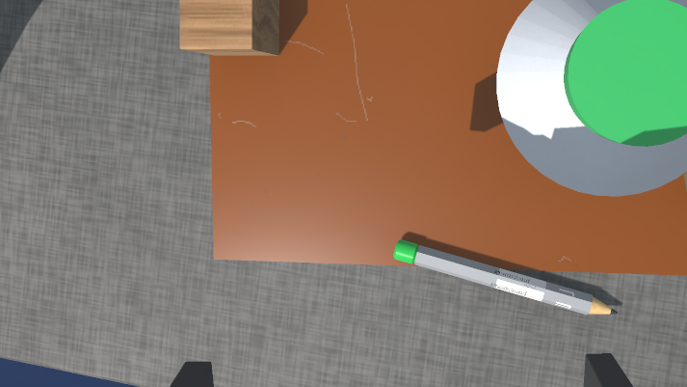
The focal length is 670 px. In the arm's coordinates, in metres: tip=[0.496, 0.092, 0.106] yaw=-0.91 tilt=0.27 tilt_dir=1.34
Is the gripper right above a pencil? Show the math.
Pencil: at (500, 279)
Going straight down, the gripper lands at: (446, 273)
Offset right in the picture ≈ 0.024 m
Offset up in the picture ≈ 0.000 m
Picture right, in the arm's axes = (cos(yaw), sin(yaw)) = (cos(-0.91), sin(-0.91)) = (0.614, -0.790)
Picture up, in the arm's axes = (-sin(yaw), cos(yaw)) = (0.790, 0.614)
Move = offset right · picture right + offset up · picture up = 0.024 · (0.614, -0.790) + 0.000 · (0.790, 0.614) = (0.015, -0.019) m
Target = tip + move = (0.496, 0.092) + (0.015, -0.019) = (0.511, 0.073) m
Length of the move = √(0.015² + (-0.019)²) = 0.024 m
Lined up (within 0.02 m)? 0.024 ≥ 0.02, so no
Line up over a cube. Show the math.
Cube: at (229, 13)
Going straight down, the gripper lands at: (446, 273)
Offset right in the picture ≈ -0.085 m
Offset up in the picture ≈ 0.113 m
Picture right, in the arm's axes = (cos(yaw), sin(yaw)) = (cos(-0.91), sin(-0.91)) = (0.614, -0.790)
Picture up, in the arm's axes = (-sin(yaw), cos(yaw)) = (0.790, 0.614)
Move = offset right · picture right + offset up · picture up = -0.085 · (0.614, -0.790) + 0.113 · (0.790, 0.614) = (0.037, 0.137) m
Target = tip + move = (0.496, 0.092) + (0.037, 0.137) = (0.533, 0.229) m
Length of the move = √(0.037² + 0.137²) = 0.142 m
Lined up already (within 0.02 m)? 0.142 ≥ 0.02, so no
